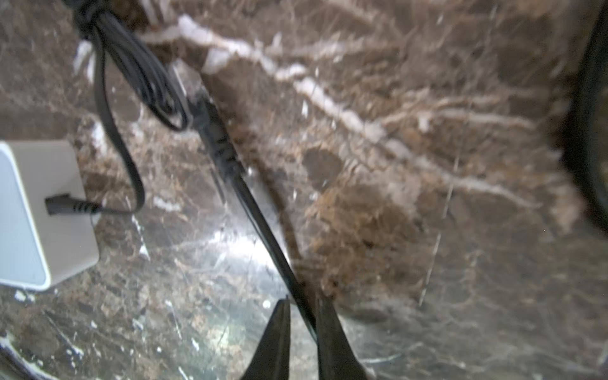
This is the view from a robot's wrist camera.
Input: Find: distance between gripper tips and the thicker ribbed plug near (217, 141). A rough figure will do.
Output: Roughly 3 in
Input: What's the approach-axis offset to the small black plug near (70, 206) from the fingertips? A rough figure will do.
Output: Roughly 1 in
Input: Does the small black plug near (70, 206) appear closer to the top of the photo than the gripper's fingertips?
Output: Yes
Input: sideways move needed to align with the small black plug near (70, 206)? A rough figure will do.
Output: 4 in left
